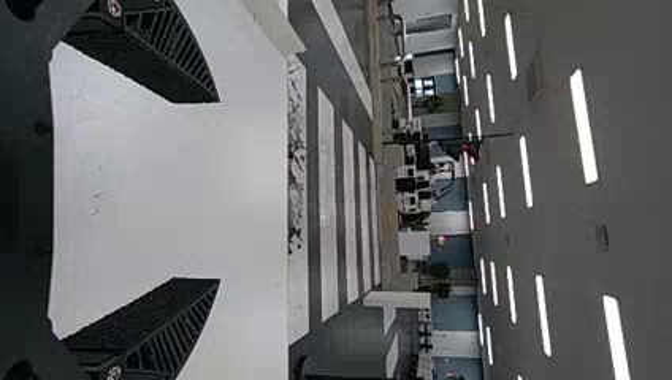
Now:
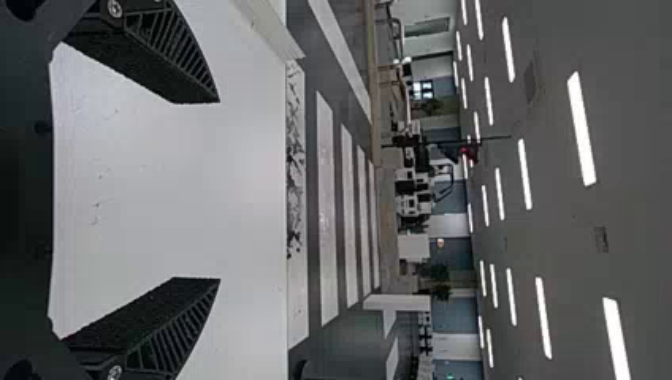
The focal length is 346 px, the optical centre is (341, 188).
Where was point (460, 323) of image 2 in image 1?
[460, 321]
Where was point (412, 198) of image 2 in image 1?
[413, 196]
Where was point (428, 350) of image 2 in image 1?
[428, 347]
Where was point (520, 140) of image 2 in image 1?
[522, 138]
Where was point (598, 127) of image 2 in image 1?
[600, 125]
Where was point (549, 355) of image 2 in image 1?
[548, 353]
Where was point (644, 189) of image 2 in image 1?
[646, 187]
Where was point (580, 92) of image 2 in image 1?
[583, 91]
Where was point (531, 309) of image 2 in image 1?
[531, 307]
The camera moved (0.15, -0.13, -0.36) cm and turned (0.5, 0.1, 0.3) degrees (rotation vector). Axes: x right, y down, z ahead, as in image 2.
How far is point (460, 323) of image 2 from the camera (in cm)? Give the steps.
In image 1: (460, 321)
Lens distortion: small
With the camera's turn undone = (460, 321) rotated by (-0.5, -0.1, -0.3) degrees = (460, 324)
Parallax in y = 324 - 323 = 1 px, too small to triangulate
Estimated depth ≈ 1322.2 cm
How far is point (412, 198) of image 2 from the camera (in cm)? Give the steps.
In image 1: (413, 196)
Lens distortion: small
With the camera's turn undone = (413, 196) rotated by (-0.5, -0.1, -0.3) degrees = (412, 199)
Parallax in y = 199 - 198 = 1 px, too small to triangulate
Estimated depth ≈ 917.6 cm
